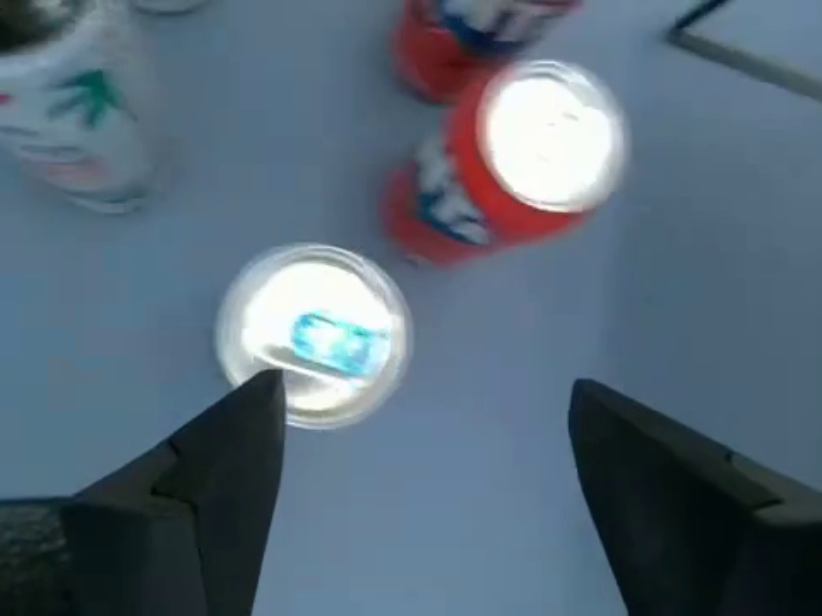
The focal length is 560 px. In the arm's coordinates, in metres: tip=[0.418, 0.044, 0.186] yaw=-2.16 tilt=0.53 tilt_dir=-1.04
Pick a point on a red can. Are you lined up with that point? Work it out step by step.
Red can: at (458, 36)
Spot straight below the gripper: (377, 396)
Gap right in the picture ~ 0.053 m
Gap up in the picture ~ 0.158 m
Picture right, in the arm's axes = (cos(yaw), sin(yaw)) = (cos(-2.16), sin(-2.16)) = (-0.556, -0.831)
Picture up, in the arm's axes = (-sin(yaw), cos(yaw)) = (0.831, -0.556)
Move = gap right * picture right + gap up * picture up = 0.053 * (-0.556, -0.831) + 0.158 * (0.831, -0.556) = (0.102, -0.132) m
New position = tip + move = (0.418, 0.044) + (0.102, -0.132) = (0.520, -0.088) m
Distance to move = sqrt(0.102**2 + (-0.132)**2) = 0.167 m
Lined up (within 0.02 m)? 0.167 >= 0.02, so no
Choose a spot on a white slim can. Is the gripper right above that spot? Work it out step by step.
White slim can: at (62, 100)
Spot straight below the gripper: (377, 396)
Gap right in the picture ~ -0.085 m
Gap up in the picture ~ 0.077 m
Picture right, in the arm's axes = (cos(yaw), sin(yaw)) = (cos(-2.16), sin(-2.16)) = (-0.556, -0.831)
Picture up, in the arm's axes = (-sin(yaw), cos(yaw)) = (0.831, -0.556)
Move = gap right * picture right + gap up * picture up = -0.085 * (-0.556, -0.831) + 0.077 * (0.831, -0.556) = (0.111, 0.028) m
New position = tip + move = (0.418, 0.044) + (0.111, 0.028) = (0.529, 0.072) m
Distance to move = sqrt(0.111**2 + 0.028**2) = 0.114 m
Lined up (within 0.02 m)? 0.114 >= 0.02, so no
